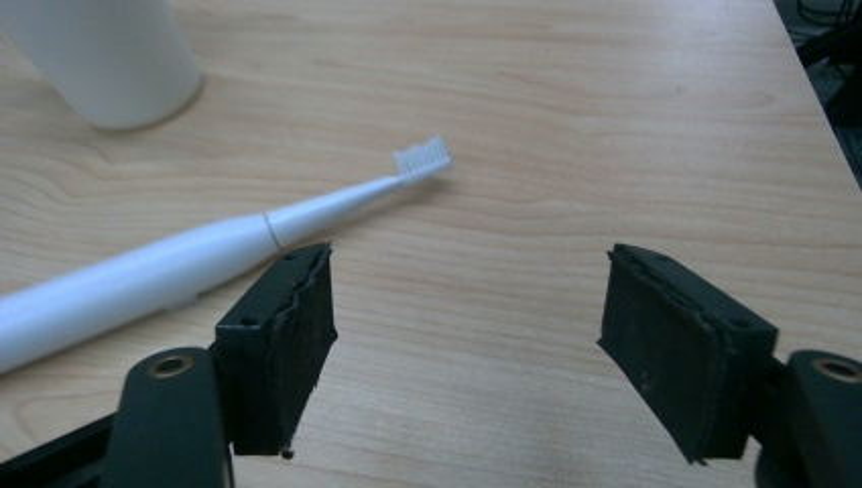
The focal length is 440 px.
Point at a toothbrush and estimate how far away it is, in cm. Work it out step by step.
Location: (151, 279)
Edges: (209, 223), (230, 276)
Span in the image = √((230 - 209)² + (276 - 223)²) = 57 px
Real span ≈ 2.3 cm
Distance = focal length · real span / span in the image = 440 · 2.3 / 57 = 17.8 cm
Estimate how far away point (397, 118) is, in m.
0.23
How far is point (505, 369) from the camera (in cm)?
14.8
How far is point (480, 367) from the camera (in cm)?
14.9
